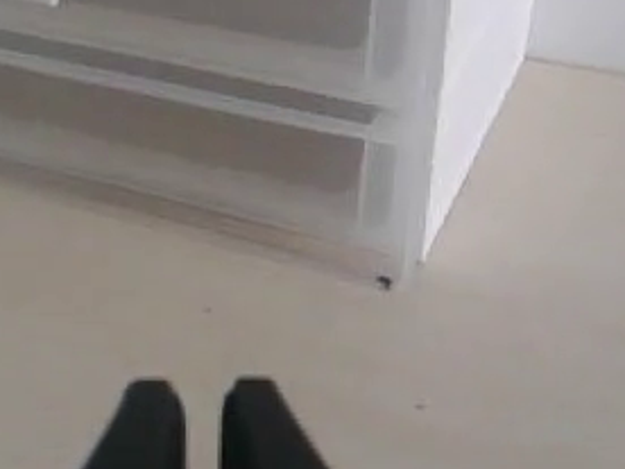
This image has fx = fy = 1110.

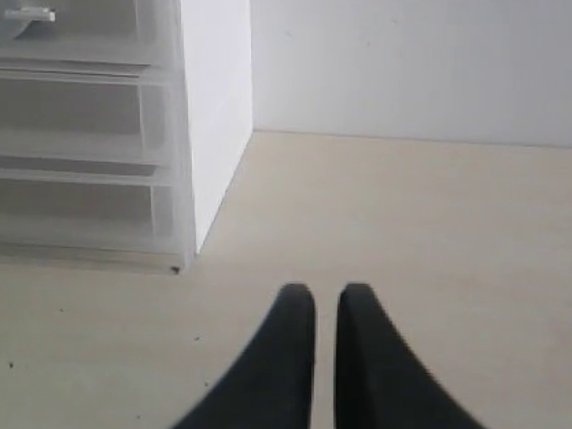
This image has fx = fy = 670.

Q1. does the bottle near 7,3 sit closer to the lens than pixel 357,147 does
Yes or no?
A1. yes

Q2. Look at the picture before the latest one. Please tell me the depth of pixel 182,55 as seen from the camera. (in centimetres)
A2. about 48.3 cm

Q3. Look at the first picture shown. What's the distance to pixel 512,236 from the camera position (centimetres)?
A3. about 53.0 cm

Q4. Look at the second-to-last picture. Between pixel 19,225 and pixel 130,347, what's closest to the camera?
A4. pixel 130,347

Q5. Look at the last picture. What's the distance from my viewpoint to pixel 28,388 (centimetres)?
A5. about 40.5 cm

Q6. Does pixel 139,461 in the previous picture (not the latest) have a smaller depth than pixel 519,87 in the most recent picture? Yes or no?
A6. yes

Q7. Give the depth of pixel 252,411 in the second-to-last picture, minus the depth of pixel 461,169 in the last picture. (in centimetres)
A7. -54.2 cm

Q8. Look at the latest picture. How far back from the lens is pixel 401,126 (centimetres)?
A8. about 69.8 cm

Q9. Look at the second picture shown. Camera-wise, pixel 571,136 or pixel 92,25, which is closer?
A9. pixel 92,25

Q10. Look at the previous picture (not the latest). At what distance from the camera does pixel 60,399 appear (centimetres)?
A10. about 41.6 cm

